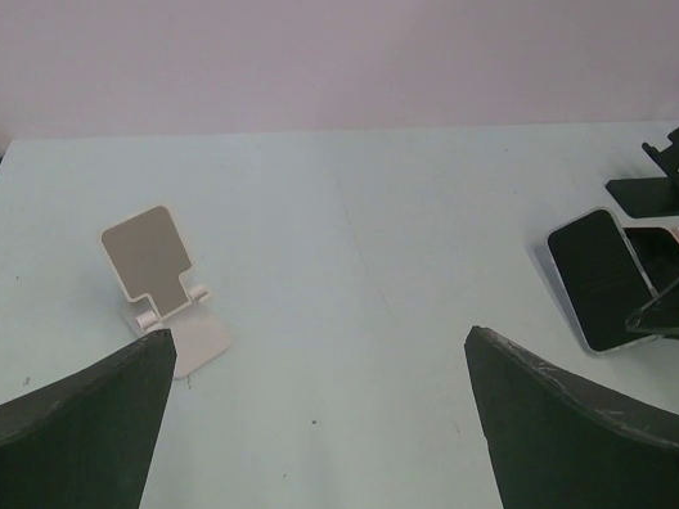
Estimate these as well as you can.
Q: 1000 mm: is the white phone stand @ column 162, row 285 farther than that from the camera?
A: No
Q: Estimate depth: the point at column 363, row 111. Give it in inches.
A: 28.2 in
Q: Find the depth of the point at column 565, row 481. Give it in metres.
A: 0.089 m
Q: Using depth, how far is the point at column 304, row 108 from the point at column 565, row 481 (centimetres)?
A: 65.9 cm
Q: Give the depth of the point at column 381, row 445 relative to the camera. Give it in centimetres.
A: 41.4 cm
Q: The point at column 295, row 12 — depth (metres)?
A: 0.603 m
